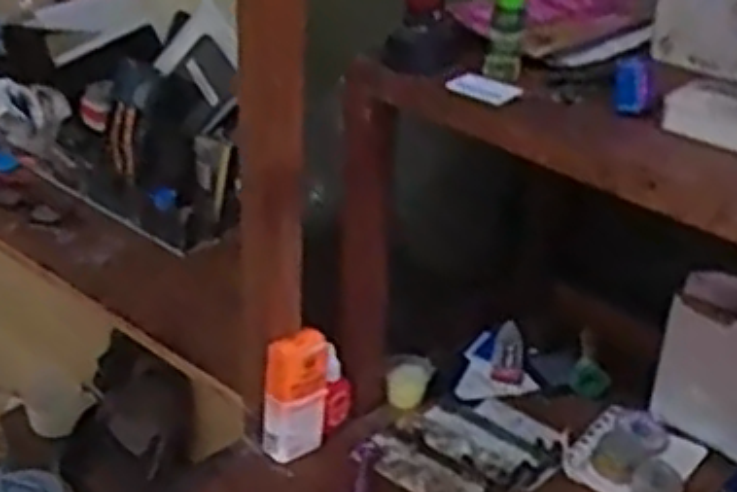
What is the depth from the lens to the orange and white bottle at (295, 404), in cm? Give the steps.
Opposite edges: (300, 329), (290, 462)
Actual size parallel to the image plane ≈ 10.4 cm
Apparent size = sqrt((300 - 290)^2 + (462 - 329)^2) = 133 px
Focal length ≈ 1090 px
Depth = focal length * actual size / apparent size = 1090 * 10.4 / 133 = 85.2 cm
